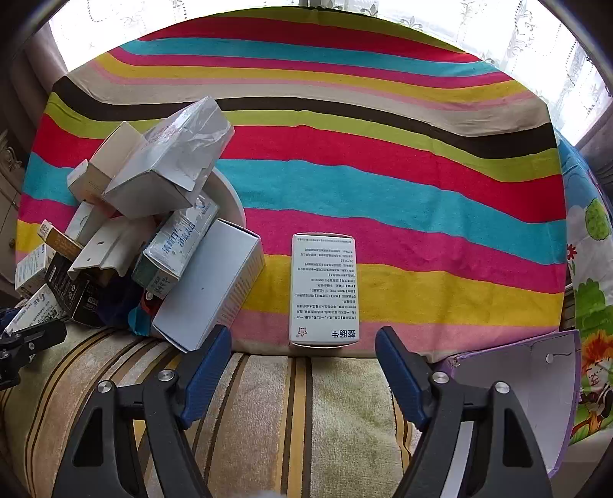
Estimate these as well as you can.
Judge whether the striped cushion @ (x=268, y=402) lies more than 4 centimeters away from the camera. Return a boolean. True
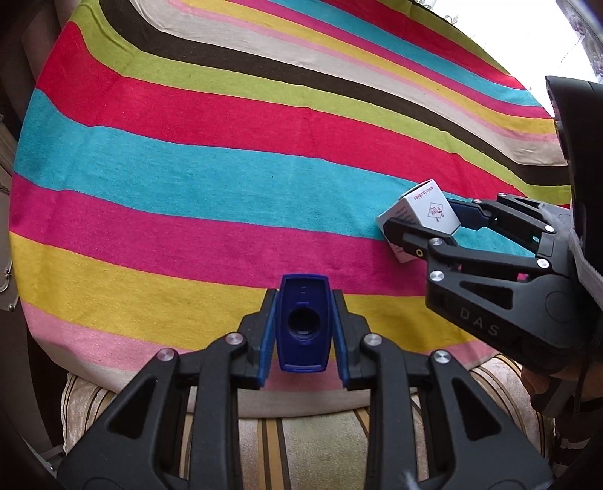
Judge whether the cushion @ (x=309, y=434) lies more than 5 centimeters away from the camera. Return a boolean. True
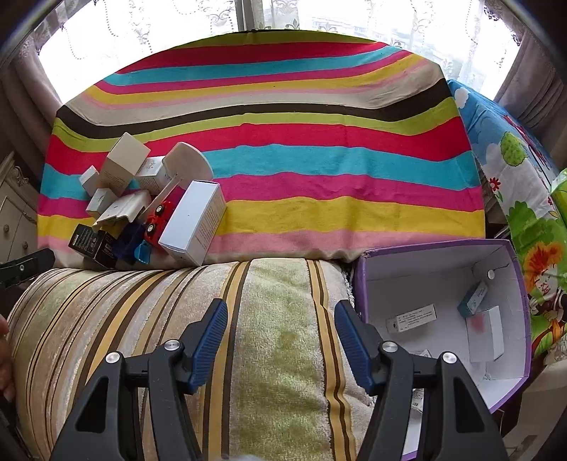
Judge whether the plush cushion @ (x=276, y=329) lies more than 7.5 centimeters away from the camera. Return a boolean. True
